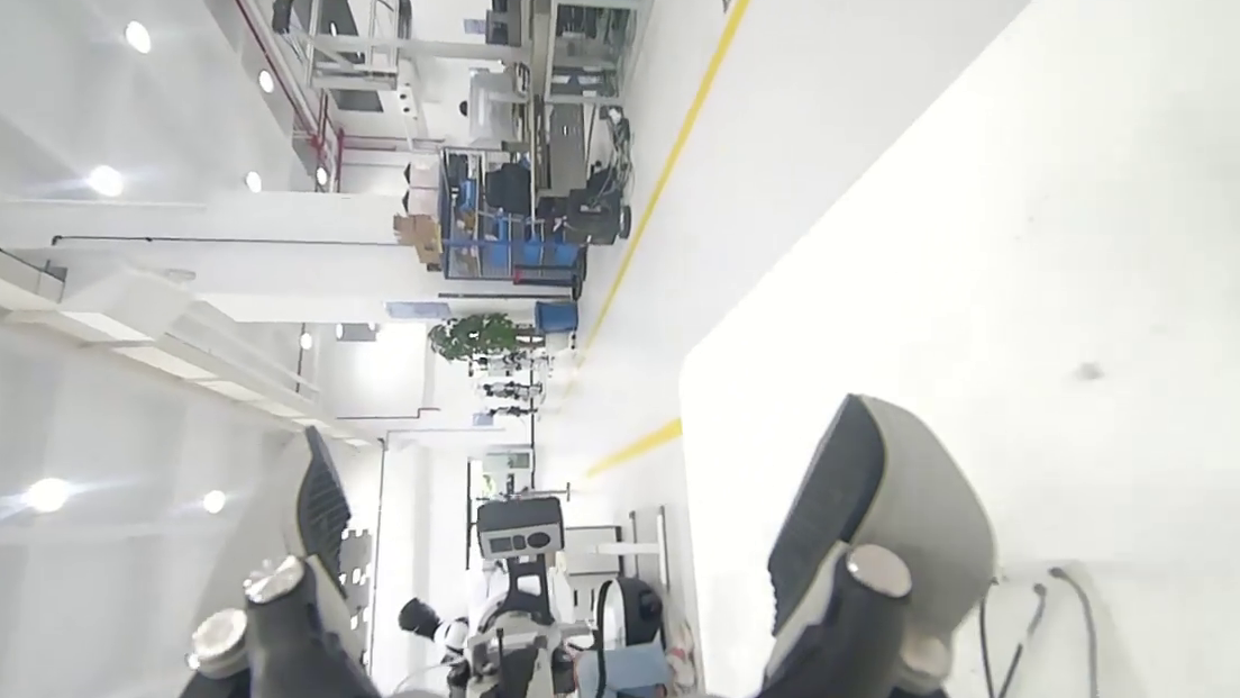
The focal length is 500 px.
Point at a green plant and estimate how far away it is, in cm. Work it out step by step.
Pixel: (475, 333)
Endpoints: (432, 348), (519, 327)
Size in pixels = √((519 - 432)² + (348 - 327)²) = 89 px
True size ≈ 107.3 cm
Depth = focal length × true size / size in pixels = 500 × 107.3 / 89 = 602.8 cm
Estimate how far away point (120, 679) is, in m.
4.417
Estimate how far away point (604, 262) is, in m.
4.540
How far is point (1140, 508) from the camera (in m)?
0.201
